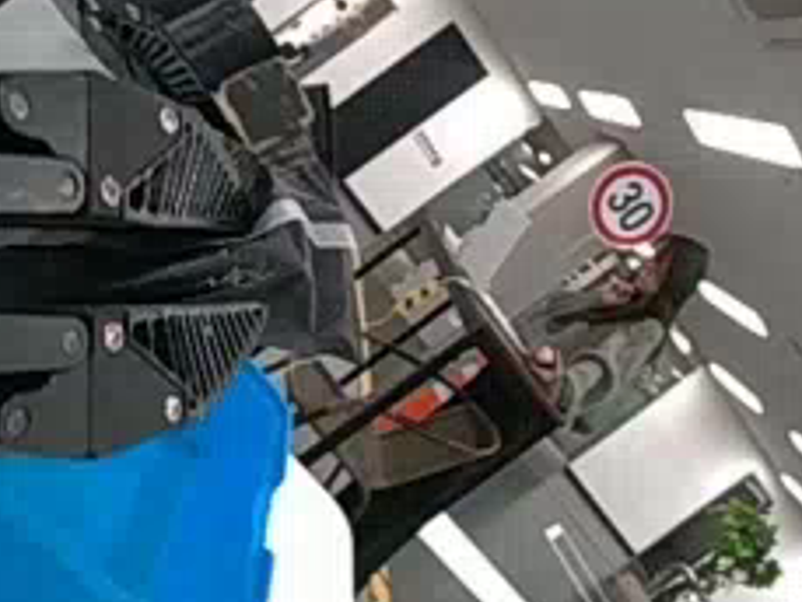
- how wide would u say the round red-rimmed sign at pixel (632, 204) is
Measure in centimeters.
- approximately 40.9 cm
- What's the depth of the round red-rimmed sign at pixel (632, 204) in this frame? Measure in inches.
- approximately 151.3 in
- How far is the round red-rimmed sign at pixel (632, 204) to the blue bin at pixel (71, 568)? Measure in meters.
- approximately 3.634 m
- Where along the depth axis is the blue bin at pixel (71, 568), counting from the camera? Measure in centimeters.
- approximately 33.4 cm
